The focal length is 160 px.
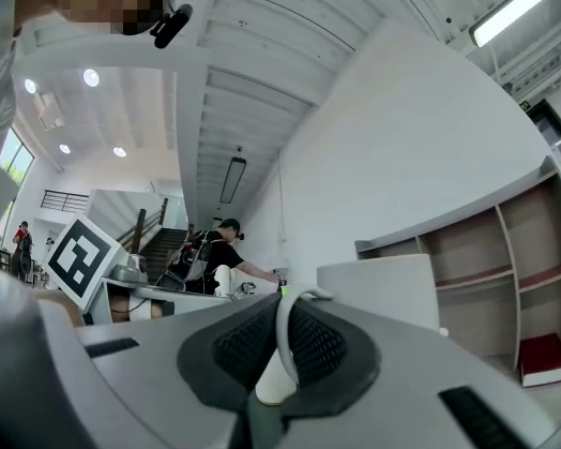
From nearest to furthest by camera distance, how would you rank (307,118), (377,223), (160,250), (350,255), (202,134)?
(377,223) → (350,255) → (307,118) → (202,134) → (160,250)

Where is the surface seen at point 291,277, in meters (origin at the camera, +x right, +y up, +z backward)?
(0.112, -0.541, -1.623)

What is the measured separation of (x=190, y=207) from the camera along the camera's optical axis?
341.9 cm

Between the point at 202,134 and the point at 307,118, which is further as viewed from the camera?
the point at 202,134

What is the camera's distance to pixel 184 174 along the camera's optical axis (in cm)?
226.7

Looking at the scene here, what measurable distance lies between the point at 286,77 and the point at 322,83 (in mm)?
409

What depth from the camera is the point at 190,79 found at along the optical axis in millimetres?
1017

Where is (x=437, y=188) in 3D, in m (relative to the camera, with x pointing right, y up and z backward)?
(0.677, 0.152, -0.514)

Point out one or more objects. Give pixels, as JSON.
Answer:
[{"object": "handle", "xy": [282, 345]}]

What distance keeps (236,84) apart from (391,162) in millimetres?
1591

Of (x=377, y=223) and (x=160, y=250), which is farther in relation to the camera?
(x=160, y=250)

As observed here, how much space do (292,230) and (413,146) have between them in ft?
4.230

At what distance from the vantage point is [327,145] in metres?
1.264

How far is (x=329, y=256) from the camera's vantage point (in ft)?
3.762

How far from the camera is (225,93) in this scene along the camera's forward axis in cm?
135.8

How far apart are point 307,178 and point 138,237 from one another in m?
4.596

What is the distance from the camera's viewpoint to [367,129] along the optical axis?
34.23 inches

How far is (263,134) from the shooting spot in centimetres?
194.6
